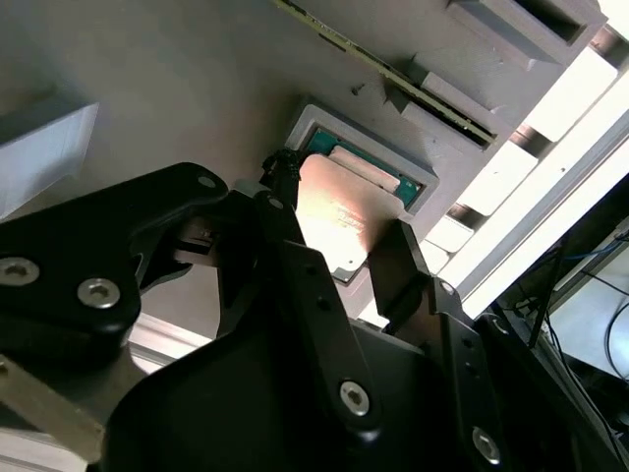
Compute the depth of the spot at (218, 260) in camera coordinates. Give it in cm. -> 11.5 cm.
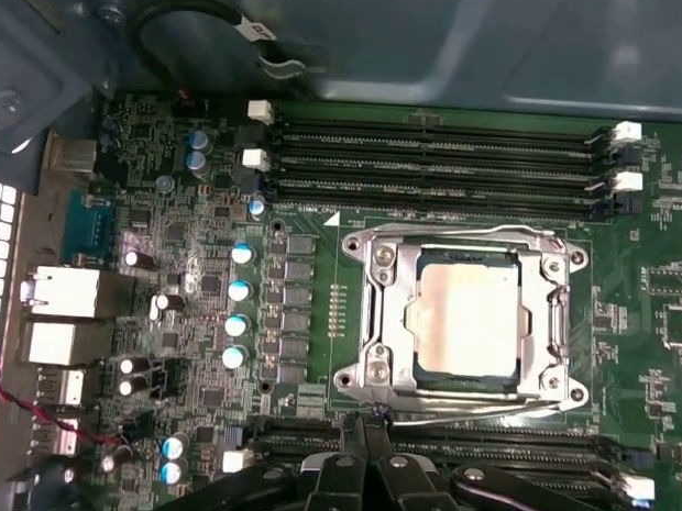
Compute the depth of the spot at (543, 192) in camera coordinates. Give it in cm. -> 18.5 cm.
